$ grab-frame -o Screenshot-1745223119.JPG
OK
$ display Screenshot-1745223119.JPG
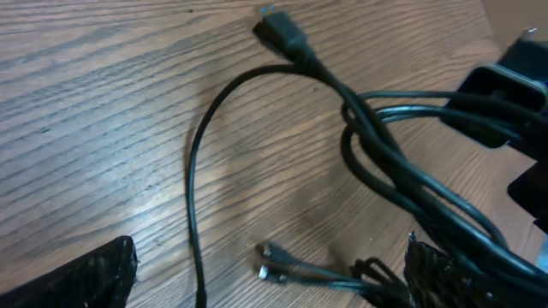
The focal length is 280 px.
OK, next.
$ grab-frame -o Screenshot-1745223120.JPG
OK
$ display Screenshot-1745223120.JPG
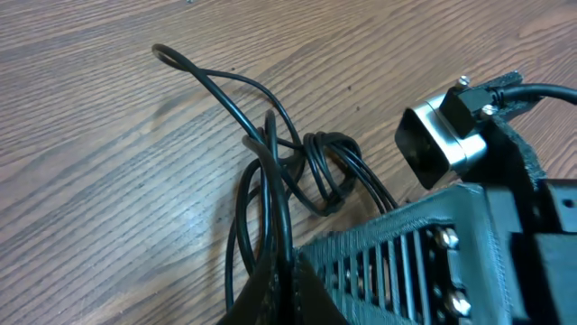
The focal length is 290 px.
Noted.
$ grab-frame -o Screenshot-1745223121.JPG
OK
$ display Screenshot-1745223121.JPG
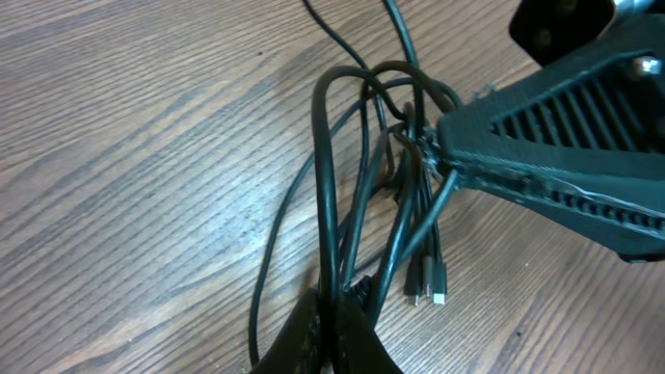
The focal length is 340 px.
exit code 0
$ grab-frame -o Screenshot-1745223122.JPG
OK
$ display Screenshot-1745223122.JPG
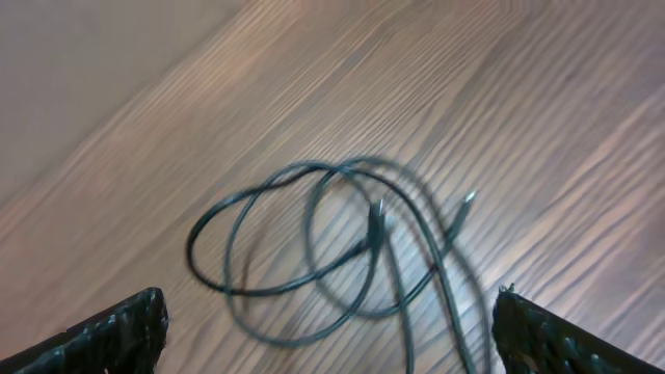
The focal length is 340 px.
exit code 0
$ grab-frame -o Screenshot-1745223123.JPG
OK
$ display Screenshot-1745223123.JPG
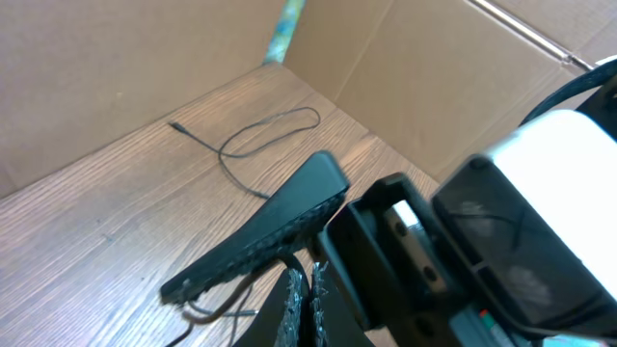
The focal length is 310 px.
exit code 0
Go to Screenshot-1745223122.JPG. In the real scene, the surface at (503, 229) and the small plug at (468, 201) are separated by 3.2 centimeters, point to point.
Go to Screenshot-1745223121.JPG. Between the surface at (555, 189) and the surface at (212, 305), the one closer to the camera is the surface at (555, 189).
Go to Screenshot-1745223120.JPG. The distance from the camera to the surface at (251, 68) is 29.8 centimeters.
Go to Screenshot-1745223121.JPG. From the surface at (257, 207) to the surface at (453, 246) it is 15.5 centimeters.
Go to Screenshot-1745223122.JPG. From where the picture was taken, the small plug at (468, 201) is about 25.8 centimeters away.
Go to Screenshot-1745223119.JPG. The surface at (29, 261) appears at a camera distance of 15.0 centimeters.
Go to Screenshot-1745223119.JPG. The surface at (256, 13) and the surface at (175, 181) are 17.7 centimeters apart.
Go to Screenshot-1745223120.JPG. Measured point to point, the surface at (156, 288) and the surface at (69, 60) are 20.4 centimeters apart.
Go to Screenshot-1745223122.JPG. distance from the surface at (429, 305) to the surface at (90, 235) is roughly 31.1 centimeters
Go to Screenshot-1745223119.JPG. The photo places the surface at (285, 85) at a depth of 26.9 centimeters.
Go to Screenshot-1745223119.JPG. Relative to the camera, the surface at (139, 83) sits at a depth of 19.7 centimeters.
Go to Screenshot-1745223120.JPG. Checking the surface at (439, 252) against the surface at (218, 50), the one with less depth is the surface at (439, 252).
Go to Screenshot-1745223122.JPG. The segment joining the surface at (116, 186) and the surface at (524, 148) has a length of 37.4 centimeters.
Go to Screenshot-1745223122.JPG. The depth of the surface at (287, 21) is 37.0 centimeters.
